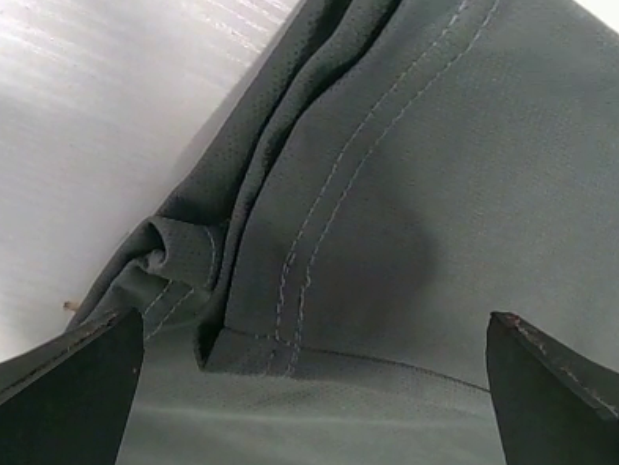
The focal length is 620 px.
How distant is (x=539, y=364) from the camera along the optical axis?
107 mm

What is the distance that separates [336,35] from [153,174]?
0.054m

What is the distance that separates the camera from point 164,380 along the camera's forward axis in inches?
7.35

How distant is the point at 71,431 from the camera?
112 millimetres

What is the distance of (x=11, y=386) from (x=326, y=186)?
0.087m

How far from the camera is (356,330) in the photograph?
0.187 m

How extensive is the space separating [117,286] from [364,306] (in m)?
0.070

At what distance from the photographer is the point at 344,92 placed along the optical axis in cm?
14.0

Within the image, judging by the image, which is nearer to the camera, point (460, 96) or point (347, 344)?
point (460, 96)

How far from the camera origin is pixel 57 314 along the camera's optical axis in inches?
6.87

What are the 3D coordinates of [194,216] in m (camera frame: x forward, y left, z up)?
(0.158, 0.029, 0.004)

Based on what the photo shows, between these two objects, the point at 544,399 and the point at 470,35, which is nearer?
the point at 544,399

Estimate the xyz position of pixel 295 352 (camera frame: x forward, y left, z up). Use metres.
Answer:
(0.187, 0.004, -0.036)

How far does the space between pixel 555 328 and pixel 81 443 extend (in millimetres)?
146

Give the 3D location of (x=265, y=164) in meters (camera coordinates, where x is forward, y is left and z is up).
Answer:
(0.149, 0.010, 0.016)

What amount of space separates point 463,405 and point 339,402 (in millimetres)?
46

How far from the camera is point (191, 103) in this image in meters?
0.141

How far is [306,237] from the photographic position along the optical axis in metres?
0.166

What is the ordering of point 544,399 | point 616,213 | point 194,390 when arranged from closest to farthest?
point 544,399 → point 616,213 → point 194,390

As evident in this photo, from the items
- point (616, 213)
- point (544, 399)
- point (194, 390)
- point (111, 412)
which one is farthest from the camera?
point (194, 390)

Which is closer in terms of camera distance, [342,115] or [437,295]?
[342,115]

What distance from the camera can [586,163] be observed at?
15.9 centimetres

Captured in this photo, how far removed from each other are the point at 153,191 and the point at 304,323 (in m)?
0.060
